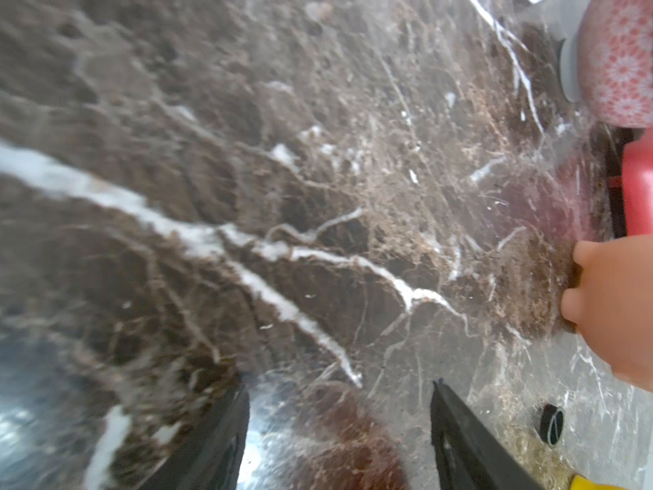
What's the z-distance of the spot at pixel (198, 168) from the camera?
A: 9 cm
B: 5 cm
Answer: A
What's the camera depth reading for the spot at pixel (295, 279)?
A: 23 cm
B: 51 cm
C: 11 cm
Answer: C
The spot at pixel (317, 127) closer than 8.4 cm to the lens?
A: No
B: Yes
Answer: A
